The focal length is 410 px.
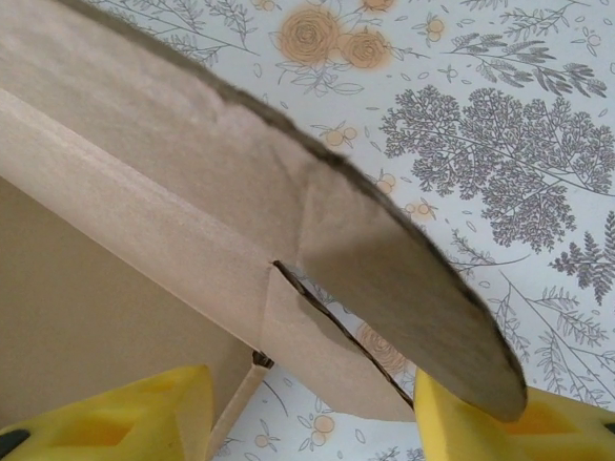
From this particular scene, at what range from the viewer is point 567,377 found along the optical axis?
0.851ft

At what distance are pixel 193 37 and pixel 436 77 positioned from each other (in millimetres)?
177

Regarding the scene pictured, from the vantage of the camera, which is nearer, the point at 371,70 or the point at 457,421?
the point at 457,421

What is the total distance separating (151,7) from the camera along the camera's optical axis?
0.30 m

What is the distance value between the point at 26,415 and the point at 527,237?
359 mm

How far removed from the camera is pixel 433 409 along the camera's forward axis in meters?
0.08

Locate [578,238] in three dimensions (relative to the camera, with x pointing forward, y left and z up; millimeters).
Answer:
(266, -178, -6)

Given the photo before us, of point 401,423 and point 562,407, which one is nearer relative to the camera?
point 562,407

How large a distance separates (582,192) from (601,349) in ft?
0.33

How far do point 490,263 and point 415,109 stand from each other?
0.12 metres

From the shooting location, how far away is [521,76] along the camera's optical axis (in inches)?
10.94

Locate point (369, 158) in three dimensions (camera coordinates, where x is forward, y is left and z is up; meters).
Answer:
(0.280, -0.042, 0.050)

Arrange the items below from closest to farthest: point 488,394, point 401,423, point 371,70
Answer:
1. point 488,394
2. point 401,423
3. point 371,70

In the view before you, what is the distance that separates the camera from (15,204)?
294 mm

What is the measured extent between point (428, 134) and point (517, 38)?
9.3 cm

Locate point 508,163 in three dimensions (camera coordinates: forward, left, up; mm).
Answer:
(273, -135, 45)

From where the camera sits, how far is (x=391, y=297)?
0.07 metres

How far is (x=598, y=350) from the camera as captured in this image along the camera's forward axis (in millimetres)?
259

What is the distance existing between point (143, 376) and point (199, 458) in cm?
21.7

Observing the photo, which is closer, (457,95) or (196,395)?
(196,395)

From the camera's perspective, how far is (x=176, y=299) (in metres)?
0.28

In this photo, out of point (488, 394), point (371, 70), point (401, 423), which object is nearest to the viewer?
point (488, 394)

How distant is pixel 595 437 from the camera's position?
0.06 meters
